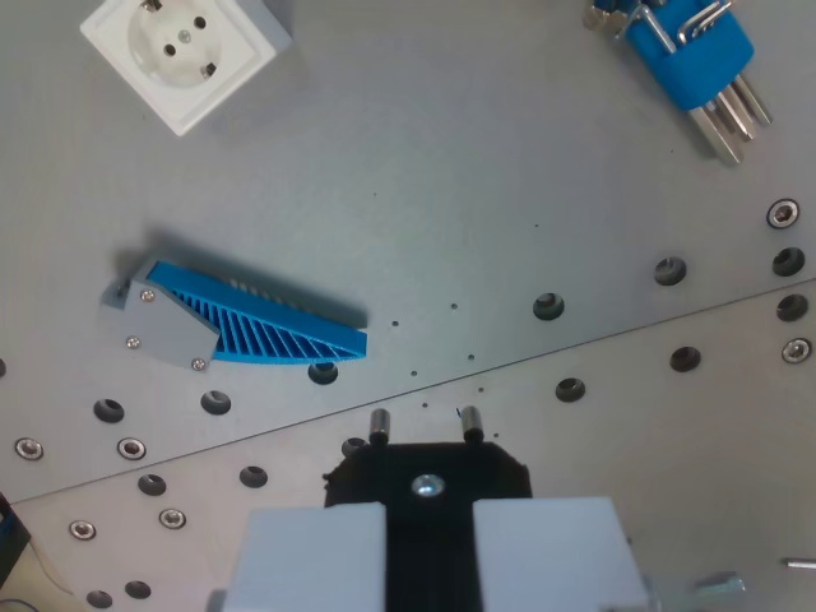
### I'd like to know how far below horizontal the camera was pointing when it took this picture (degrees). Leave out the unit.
64

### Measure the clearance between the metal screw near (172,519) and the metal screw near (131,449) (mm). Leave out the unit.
44

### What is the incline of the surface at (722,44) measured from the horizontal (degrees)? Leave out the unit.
20

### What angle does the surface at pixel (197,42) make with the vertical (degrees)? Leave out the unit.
83

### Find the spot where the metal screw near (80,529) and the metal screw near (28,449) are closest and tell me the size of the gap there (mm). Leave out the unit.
54

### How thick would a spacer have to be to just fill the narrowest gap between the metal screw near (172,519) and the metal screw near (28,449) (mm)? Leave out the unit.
83

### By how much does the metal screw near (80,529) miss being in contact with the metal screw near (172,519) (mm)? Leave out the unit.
44

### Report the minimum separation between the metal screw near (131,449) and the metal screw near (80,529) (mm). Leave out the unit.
64

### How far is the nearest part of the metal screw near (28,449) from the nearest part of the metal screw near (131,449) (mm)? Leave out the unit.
47

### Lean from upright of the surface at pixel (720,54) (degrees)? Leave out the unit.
71

